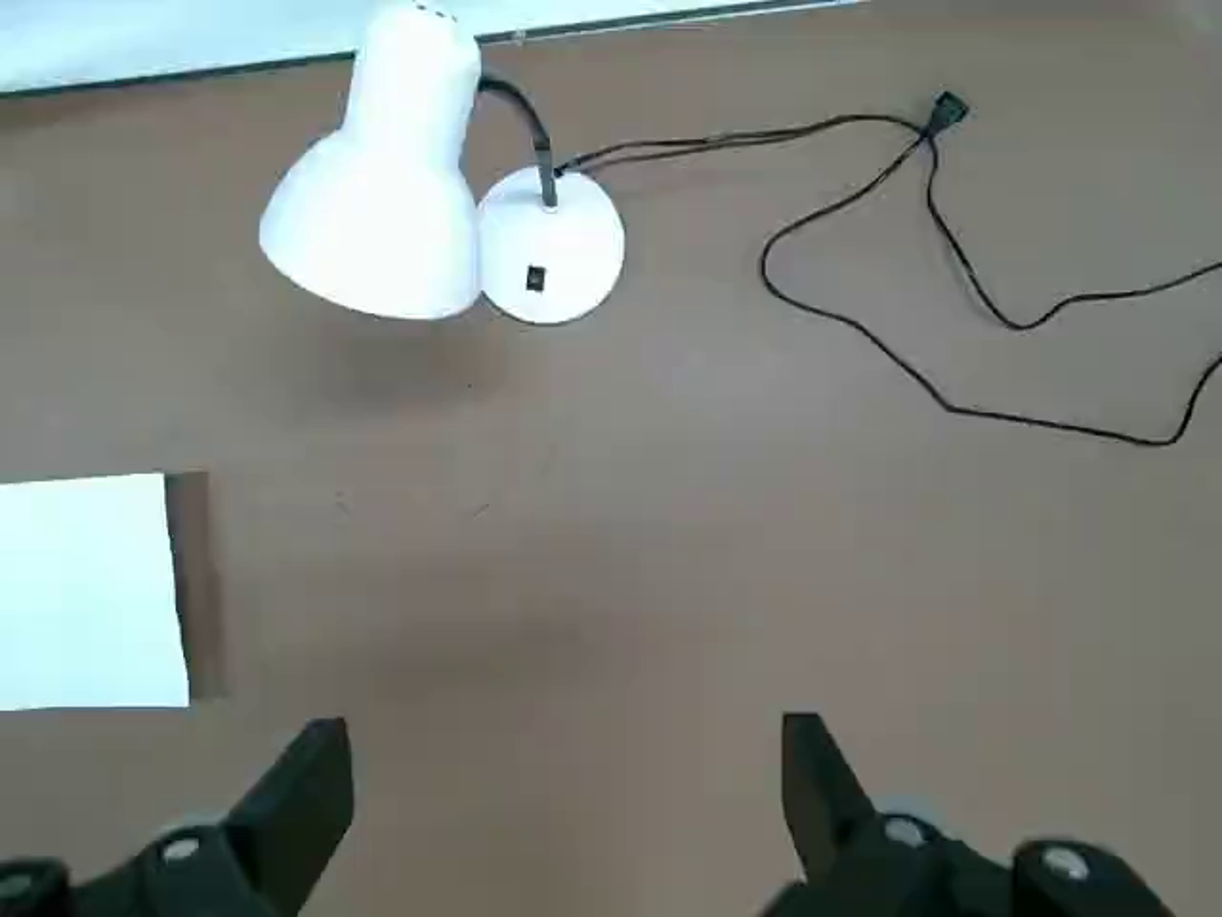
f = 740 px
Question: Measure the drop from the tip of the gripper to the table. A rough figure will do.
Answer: Roughly 53 cm

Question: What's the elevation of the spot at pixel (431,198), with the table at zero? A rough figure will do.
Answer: Roughly 32 cm

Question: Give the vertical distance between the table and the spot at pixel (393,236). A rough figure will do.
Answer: Roughly 33 cm

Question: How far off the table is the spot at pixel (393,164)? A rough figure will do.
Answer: Roughly 33 cm

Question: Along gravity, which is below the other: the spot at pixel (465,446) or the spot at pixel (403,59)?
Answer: The spot at pixel (465,446)

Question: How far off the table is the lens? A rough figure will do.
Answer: Roughly 68 cm

